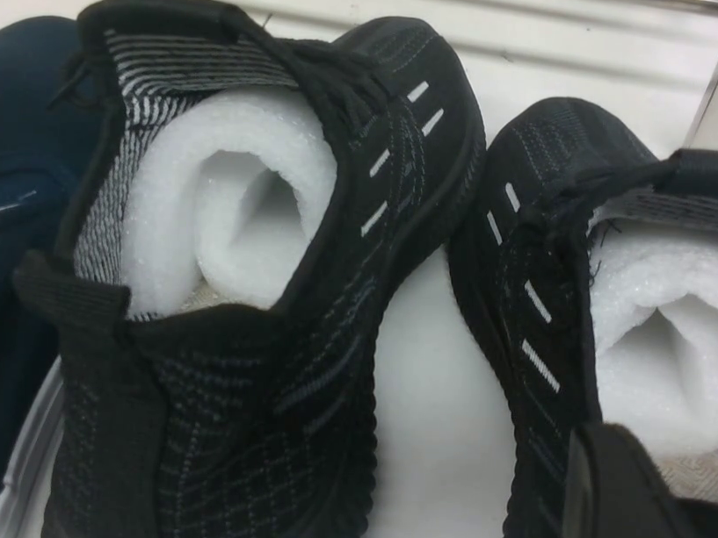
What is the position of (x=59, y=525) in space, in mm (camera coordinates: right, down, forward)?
(-75, 64, 199)

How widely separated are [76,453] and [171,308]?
7.8 cm

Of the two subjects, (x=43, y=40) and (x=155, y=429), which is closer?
(x=155, y=429)

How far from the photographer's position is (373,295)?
0.218 meters

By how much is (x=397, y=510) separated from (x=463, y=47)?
1.013 feet

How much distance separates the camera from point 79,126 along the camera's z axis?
11.11 inches

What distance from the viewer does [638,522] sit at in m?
0.086

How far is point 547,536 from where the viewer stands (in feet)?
0.623

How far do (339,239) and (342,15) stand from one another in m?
0.323

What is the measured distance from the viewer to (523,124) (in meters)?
0.314

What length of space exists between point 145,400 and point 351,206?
7.6 centimetres

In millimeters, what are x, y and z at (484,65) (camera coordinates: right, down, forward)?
(72, -116, 459)

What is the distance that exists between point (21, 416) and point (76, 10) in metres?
0.313

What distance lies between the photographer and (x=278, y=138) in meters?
0.221

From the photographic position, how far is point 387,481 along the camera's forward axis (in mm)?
253

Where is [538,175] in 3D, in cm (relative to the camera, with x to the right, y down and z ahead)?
(6.0, -3.1, 27.1)

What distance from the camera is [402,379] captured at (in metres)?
0.285

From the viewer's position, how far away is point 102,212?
0.692 ft

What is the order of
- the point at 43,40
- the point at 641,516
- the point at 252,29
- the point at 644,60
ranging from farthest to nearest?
the point at 644,60
the point at 43,40
the point at 252,29
the point at 641,516

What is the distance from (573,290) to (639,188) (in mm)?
28

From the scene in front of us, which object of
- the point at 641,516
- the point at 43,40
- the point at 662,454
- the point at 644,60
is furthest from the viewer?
the point at 644,60

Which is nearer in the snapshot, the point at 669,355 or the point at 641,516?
the point at 641,516

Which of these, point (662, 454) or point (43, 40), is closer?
point (662, 454)
